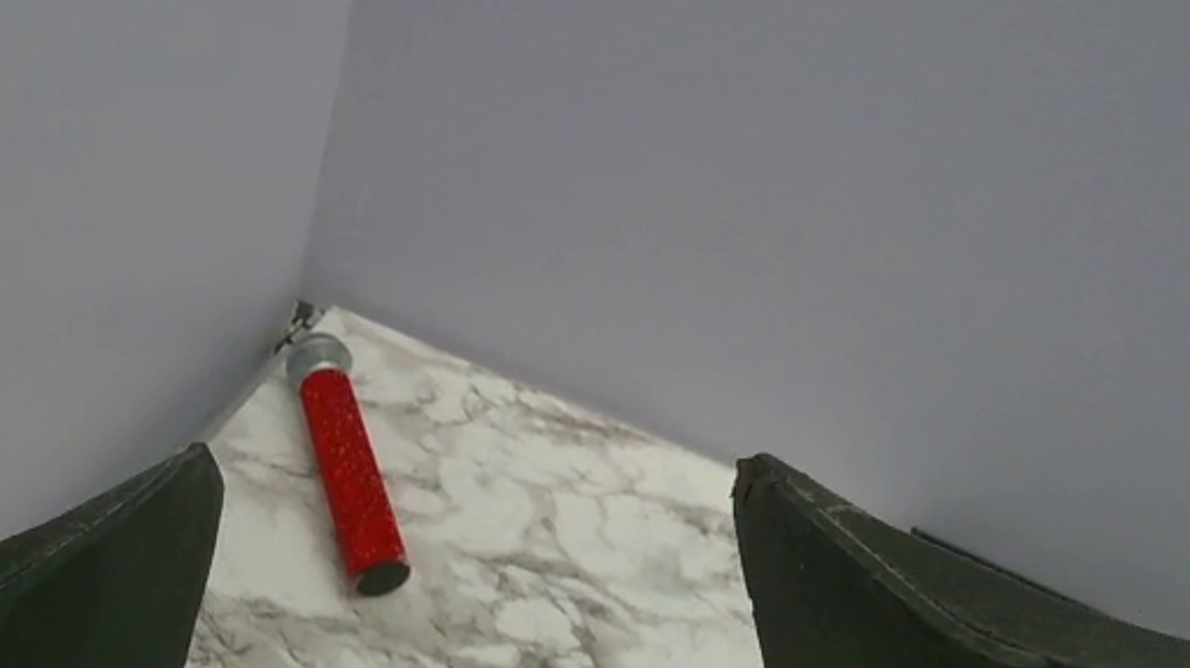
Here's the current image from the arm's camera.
Planning a pinch grasp on the red tube: how wide is it?
Answer: 4.0 centimeters
Give the depth of the red tube relative to the camera.
Answer: 62.3 centimeters
